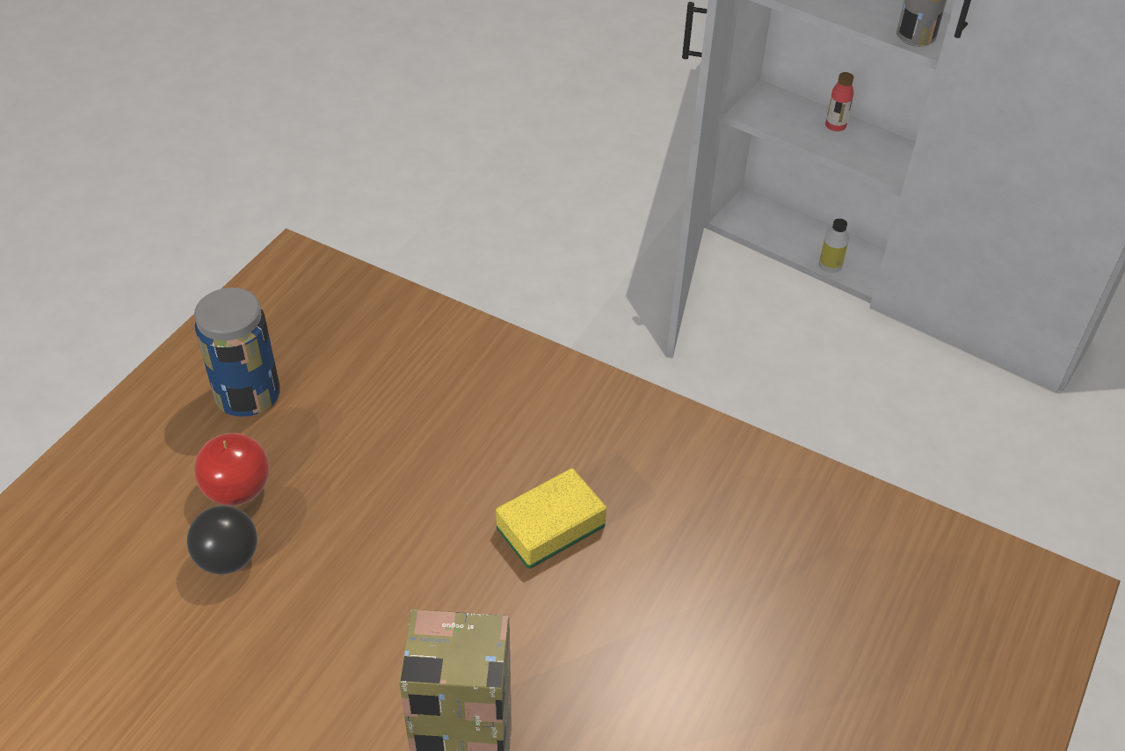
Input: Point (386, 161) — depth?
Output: 309 centimeters
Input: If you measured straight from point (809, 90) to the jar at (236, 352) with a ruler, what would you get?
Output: 177 centimeters
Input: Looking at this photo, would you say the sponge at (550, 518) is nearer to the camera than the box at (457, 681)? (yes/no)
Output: No
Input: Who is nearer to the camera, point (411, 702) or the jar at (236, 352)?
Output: Point (411, 702)
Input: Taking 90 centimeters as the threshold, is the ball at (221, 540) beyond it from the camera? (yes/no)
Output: Yes
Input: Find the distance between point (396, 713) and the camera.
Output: 117 centimeters
